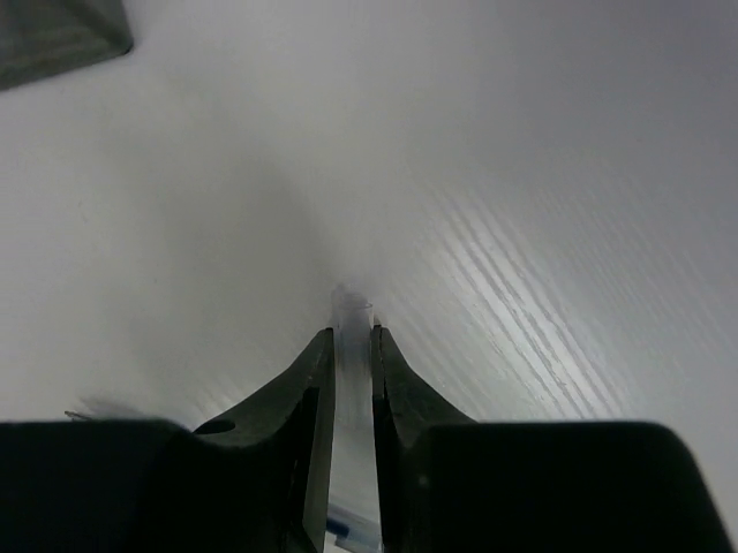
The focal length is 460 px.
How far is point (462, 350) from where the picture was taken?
15.1 cm

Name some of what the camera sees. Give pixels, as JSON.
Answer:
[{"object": "thin clear plastic tube", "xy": [352, 309]}]

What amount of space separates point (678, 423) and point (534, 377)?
0.051 m

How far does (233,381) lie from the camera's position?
154 millimetres

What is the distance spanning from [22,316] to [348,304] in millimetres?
112

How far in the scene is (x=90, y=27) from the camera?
0.437 feet

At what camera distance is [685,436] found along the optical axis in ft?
0.496

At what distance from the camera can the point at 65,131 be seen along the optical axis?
0.149 metres

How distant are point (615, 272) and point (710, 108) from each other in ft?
0.194

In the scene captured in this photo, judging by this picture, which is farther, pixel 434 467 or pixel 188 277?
pixel 188 277

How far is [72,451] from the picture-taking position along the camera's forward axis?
33 mm

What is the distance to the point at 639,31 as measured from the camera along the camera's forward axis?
142 millimetres

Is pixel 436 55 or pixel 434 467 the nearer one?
pixel 434 467

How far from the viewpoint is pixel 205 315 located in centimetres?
15.3

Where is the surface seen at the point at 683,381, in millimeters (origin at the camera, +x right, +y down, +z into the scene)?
(104, 34, 150)

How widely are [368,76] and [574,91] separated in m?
0.066

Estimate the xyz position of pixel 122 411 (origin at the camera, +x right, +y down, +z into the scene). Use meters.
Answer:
(-0.086, 0.046, 0.156)
